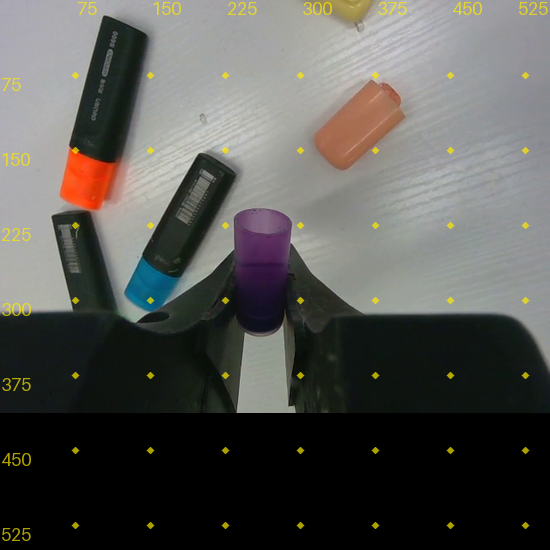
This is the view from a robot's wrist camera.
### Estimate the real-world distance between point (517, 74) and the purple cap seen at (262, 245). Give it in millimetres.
149 mm

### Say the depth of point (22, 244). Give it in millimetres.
232 mm

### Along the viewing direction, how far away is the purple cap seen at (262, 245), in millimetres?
99 mm

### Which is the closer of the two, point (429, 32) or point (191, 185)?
Point (429, 32)

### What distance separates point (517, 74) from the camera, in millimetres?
156 mm

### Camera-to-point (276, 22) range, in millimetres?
168 mm

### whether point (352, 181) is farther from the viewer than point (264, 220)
Yep

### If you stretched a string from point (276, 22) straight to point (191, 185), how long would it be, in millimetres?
94 mm

